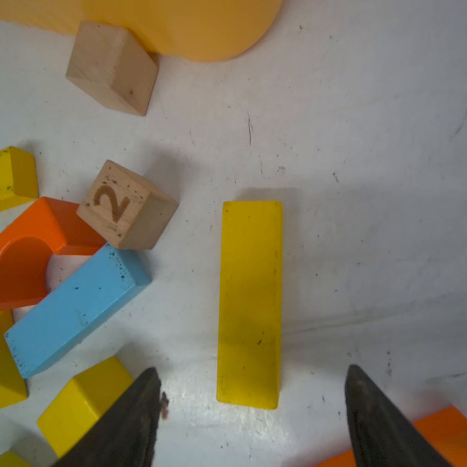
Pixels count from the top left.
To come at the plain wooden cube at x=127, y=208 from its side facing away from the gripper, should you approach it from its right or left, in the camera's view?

left

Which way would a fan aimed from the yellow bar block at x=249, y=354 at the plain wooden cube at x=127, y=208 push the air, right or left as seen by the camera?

left

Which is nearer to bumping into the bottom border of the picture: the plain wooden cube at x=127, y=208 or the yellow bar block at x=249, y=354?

the yellow bar block

